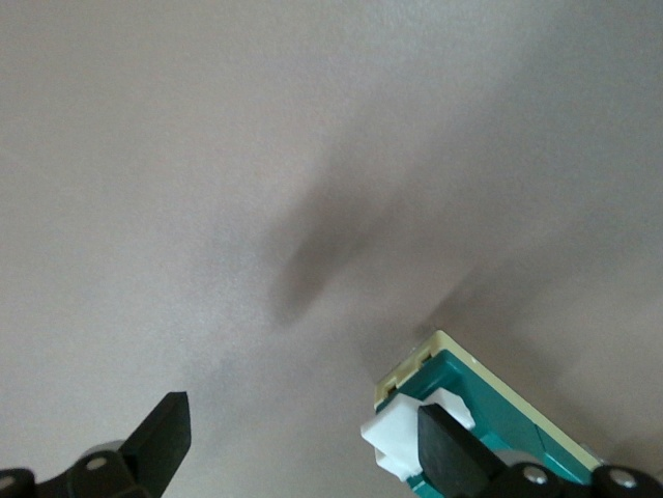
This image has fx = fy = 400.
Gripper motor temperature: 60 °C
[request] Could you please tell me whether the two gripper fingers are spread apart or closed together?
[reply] The two gripper fingers are spread apart.
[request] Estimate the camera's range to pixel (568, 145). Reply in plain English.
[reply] 0.15 m, roughly.
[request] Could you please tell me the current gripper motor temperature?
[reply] The gripper motor temperature is 60 °C.
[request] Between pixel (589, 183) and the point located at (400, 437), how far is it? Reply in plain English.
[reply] I get 0.12 m.
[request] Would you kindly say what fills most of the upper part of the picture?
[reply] It is a plain, smooth surface with soft shadows on it.
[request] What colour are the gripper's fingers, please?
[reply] The gripper's fingers are black.
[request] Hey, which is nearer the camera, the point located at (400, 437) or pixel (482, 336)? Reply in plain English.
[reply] The point located at (400, 437) is nearer.
